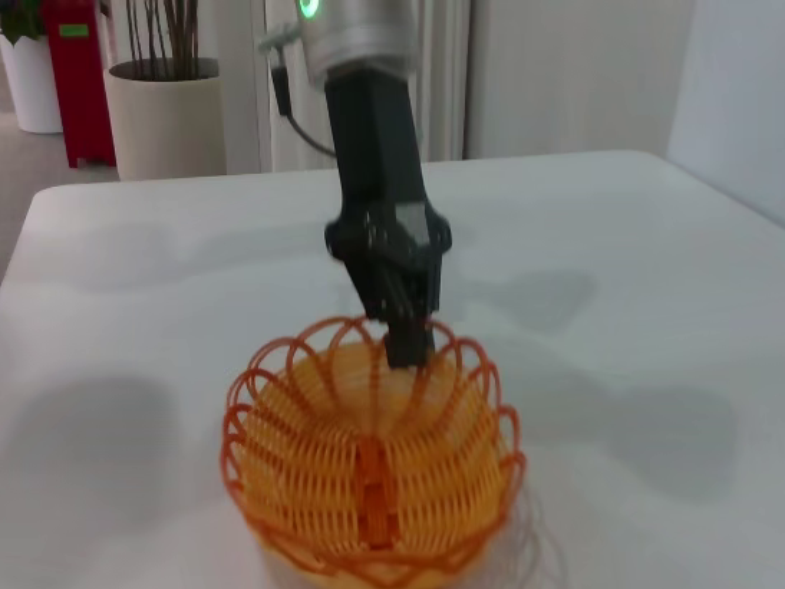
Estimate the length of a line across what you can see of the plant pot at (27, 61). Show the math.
Real size: about 30.2 cm
Opposite edges: (23, 38), (38, 133)
Size in the image = sqrt((38 - 23)^2 + (133 - 38)^2) = 96 px
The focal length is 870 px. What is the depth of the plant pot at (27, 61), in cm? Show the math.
Depth = focal length * real size / size in the image = 870 * 30.2 / 96 = 273.7 cm
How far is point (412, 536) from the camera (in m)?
0.348
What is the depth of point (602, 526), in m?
0.365
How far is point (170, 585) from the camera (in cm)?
33.6
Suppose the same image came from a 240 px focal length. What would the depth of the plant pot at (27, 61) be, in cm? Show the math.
Depth = focal length * real size / size in the image = 240 * 30.2 / 96 = 75.5 cm
